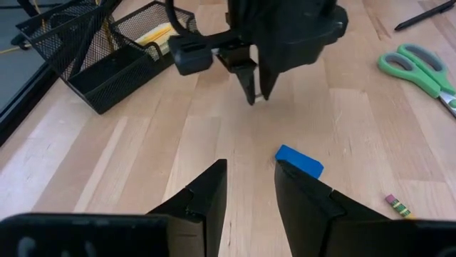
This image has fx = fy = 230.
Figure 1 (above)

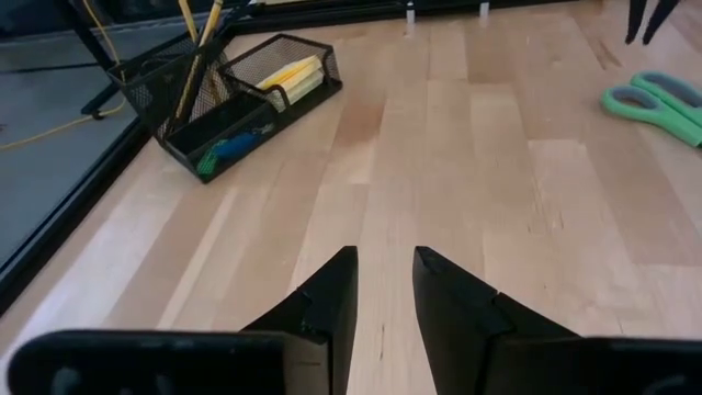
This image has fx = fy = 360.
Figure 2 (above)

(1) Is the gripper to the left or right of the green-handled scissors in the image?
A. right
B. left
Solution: B
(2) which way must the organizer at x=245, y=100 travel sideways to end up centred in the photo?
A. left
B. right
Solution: B
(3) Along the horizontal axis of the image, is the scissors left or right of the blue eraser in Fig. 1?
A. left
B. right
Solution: B
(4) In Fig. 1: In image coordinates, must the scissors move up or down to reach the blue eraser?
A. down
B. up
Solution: A
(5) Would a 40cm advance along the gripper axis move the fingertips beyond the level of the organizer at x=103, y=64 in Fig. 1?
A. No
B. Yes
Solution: B
